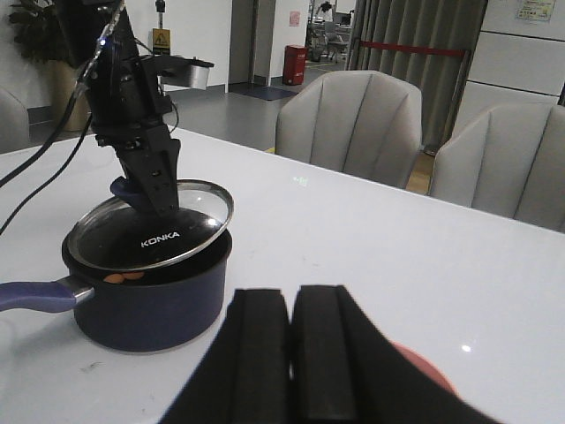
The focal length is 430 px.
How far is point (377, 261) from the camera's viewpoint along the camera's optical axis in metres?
0.649

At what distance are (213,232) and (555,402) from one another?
383 mm

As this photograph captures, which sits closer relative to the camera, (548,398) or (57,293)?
(57,293)

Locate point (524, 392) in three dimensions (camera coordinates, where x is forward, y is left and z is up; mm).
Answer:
(443, -248, -193)

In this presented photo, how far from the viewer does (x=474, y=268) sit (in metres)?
0.660

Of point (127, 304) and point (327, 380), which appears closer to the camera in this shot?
point (327, 380)

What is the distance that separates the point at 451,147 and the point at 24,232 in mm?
1047

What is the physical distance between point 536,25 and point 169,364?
308.1cm

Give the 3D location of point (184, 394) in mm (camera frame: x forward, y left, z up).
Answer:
(82, 18, -36)

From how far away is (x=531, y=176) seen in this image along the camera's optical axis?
1.212 metres

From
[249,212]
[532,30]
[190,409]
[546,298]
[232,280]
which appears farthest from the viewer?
[532,30]

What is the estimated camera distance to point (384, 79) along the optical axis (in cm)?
143.0

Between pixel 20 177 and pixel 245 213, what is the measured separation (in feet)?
1.341

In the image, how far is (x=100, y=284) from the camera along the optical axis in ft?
1.292

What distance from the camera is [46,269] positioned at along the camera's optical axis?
0.542 m

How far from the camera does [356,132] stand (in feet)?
4.777

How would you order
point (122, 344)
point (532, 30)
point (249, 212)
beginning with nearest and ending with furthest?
point (122, 344), point (249, 212), point (532, 30)

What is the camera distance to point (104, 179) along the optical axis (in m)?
0.809

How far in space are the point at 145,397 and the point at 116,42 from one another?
1.012 feet

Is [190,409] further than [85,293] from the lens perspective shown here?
No

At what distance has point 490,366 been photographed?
0.473 metres

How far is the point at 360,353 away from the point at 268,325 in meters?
0.024

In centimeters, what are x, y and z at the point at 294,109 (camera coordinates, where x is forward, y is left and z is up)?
(143.6, -4.7, 30.6)
